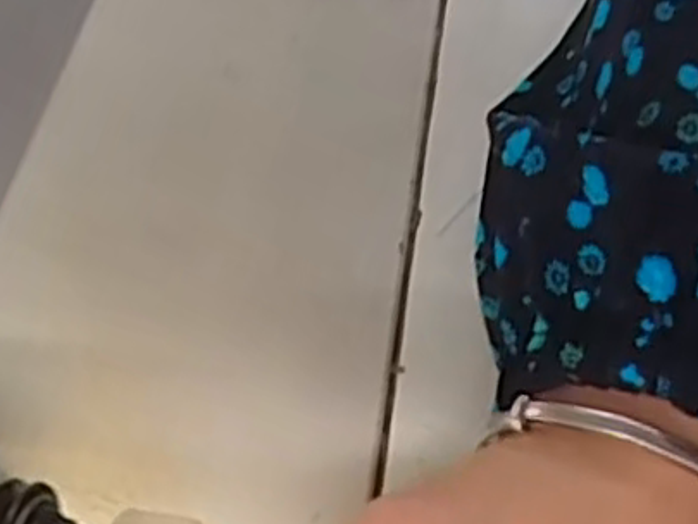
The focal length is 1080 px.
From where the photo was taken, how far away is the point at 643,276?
0.778 ft

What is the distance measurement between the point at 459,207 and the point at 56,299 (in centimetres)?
11.9

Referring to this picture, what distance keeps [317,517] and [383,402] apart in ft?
0.12

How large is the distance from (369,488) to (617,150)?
0.366 ft

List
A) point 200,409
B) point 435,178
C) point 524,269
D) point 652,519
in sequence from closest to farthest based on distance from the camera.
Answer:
point 652,519
point 524,269
point 200,409
point 435,178

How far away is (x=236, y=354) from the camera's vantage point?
30.4 centimetres

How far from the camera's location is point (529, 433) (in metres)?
0.24

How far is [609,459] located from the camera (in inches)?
8.88

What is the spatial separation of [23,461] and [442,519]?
127 millimetres

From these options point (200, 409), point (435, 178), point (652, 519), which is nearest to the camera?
point (652, 519)

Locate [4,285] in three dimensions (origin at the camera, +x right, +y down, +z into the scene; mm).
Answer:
(-98, 7, 315)

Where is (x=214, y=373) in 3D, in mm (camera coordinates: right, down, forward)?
(-37, 31, 301)

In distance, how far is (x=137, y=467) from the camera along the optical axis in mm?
288

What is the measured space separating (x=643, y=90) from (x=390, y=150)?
9.0 cm

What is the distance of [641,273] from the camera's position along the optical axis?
237 millimetres

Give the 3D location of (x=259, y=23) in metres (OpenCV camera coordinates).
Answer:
(-0.029, -0.077, 0.354)

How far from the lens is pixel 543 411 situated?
0.23 meters

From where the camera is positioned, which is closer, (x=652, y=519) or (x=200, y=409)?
(x=652, y=519)

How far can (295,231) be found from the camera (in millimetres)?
322

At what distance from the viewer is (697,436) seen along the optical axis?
22.6 cm

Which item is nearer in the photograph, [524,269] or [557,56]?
[524,269]

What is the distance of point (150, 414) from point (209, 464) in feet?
0.07
